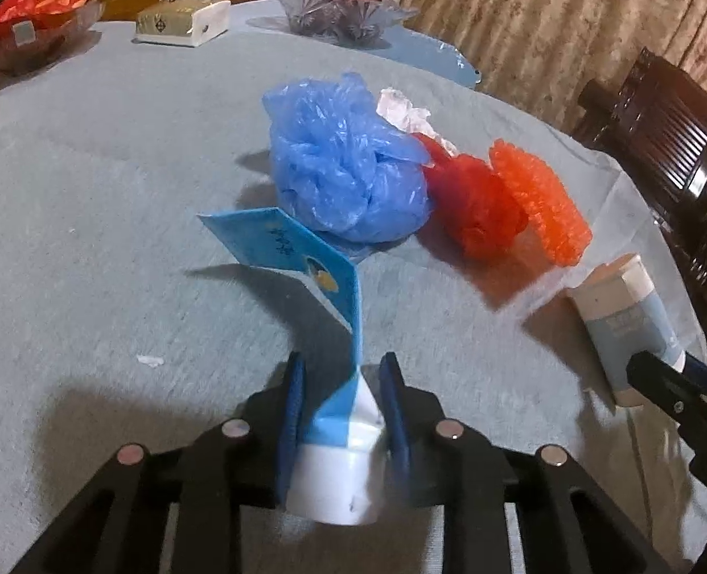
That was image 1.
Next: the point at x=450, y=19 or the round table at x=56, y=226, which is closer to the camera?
The round table at x=56, y=226
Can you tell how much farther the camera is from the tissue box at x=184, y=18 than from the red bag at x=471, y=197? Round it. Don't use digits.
Fifteen centimetres
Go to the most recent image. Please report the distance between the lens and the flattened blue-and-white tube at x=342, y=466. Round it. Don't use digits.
Eight centimetres
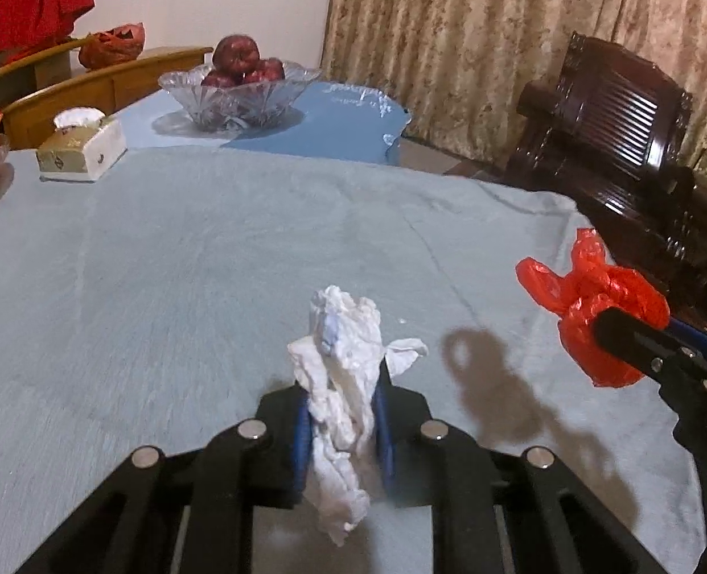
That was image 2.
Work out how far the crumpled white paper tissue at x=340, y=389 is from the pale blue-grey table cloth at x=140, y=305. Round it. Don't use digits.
Nineteen centimetres
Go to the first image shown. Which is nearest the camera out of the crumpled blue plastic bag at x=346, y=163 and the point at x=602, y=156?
The crumpled blue plastic bag at x=346, y=163
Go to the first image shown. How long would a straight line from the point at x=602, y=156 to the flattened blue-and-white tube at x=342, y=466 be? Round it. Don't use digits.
Fifty centimetres
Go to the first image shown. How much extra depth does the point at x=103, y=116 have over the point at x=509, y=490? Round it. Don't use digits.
Fourteen centimetres
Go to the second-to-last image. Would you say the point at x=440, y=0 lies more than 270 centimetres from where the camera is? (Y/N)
N
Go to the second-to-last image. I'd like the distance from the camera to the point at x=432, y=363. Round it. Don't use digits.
Fifteen centimetres
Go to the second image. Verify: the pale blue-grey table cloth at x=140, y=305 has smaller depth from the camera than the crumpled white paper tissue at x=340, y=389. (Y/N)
N
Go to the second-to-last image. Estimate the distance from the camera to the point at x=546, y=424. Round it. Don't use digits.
Fourteen centimetres
